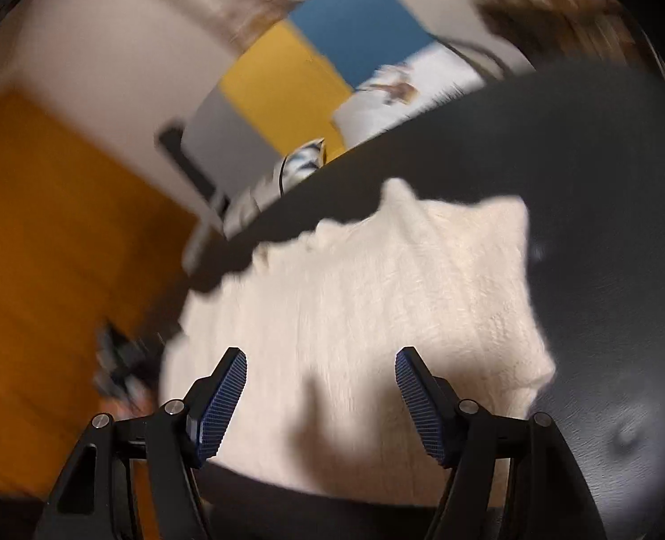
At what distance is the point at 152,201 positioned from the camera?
1.435 m

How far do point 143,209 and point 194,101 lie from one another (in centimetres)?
72.4

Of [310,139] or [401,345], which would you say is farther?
[310,139]

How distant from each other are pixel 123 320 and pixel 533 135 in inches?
60.87

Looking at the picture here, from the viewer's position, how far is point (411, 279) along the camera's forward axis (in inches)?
8.26

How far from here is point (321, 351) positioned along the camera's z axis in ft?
0.752

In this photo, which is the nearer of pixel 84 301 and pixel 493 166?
pixel 493 166

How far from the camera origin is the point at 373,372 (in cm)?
18.6

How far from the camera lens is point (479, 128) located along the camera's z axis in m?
0.276

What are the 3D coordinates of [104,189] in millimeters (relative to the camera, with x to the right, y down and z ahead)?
(-1327, -494, 1150)

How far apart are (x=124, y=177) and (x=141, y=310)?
0.867m

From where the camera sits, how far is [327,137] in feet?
3.159

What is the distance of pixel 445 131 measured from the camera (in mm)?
320

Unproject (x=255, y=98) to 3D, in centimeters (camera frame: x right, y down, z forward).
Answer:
(-28.5, -66.7, 88.2)

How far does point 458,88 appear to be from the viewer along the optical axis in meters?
0.555

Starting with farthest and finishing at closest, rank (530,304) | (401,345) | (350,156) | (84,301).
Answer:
(84,301)
(350,156)
(401,345)
(530,304)

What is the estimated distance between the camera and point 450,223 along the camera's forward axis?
0.687 ft

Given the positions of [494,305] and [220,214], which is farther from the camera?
[220,214]

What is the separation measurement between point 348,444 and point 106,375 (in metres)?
0.361

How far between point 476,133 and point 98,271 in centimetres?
154.6

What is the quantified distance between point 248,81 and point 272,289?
94.3 cm

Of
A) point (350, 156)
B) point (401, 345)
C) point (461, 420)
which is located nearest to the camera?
point (461, 420)

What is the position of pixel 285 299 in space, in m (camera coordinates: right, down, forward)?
(-0.053, 0.034, 0.305)
